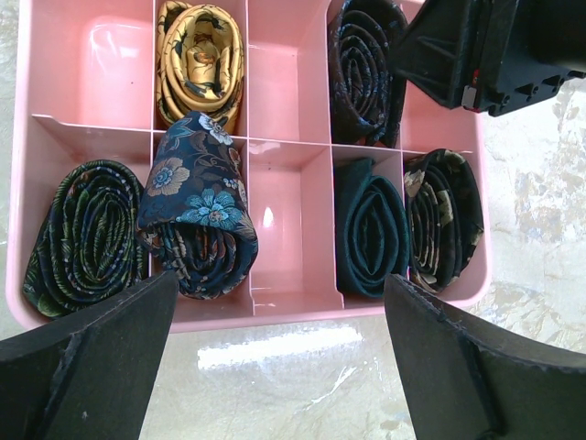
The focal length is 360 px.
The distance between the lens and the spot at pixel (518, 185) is 16 inches.
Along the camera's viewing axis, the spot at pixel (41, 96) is 8 inches out.
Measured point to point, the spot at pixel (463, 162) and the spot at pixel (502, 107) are 4 inches apart.
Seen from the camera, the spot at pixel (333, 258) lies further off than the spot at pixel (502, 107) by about 3 inches.
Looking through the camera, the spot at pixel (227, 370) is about 11 inches away.
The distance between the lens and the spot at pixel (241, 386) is 11 inches.
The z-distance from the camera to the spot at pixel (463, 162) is 11 inches.
